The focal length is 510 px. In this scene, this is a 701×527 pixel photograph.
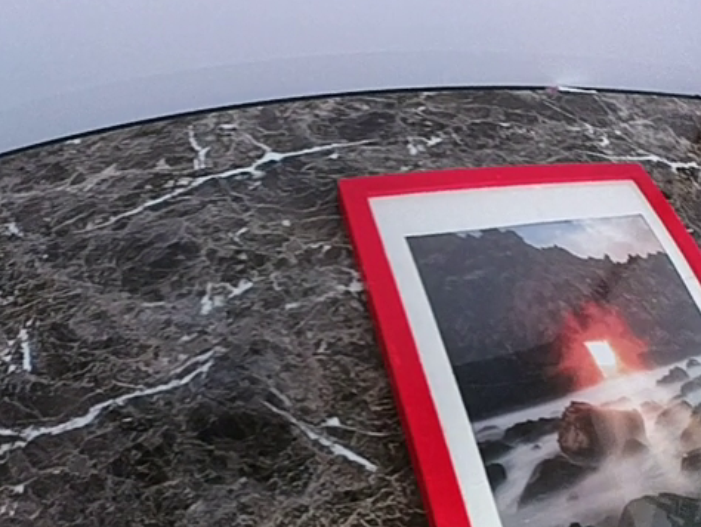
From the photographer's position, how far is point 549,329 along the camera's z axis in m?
0.358

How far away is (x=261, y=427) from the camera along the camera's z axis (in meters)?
0.311

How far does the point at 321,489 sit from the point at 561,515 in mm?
154

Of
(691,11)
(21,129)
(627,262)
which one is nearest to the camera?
(627,262)

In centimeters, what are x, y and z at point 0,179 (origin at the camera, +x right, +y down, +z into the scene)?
(-35.9, -9.3, 43.4)

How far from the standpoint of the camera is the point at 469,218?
1.374ft

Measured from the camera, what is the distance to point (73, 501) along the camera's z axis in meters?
0.266

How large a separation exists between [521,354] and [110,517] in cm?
29.8

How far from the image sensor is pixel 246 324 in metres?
0.356

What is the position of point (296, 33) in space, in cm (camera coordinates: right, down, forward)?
(-5.5, -24.0, 49.1)

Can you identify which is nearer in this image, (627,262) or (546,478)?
(546,478)

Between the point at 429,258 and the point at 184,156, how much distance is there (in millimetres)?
251

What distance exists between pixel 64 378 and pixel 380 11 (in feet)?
1.494

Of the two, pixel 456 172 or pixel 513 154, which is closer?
pixel 456 172

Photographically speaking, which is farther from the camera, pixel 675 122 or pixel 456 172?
pixel 675 122

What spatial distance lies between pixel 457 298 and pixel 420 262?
4.0 centimetres

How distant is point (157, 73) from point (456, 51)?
33.5 cm

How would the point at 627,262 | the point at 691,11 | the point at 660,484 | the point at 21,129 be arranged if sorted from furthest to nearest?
1. the point at 691,11
2. the point at 21,129
3. the point at 627,262
4. the point at 660,484

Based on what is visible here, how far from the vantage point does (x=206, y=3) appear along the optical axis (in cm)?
43.8

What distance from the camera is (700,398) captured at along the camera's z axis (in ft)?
1.077

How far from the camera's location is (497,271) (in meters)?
0.387

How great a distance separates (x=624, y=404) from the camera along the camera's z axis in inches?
12.70

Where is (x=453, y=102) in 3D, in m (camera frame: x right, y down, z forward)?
(0.115, -0.181, 0.546)
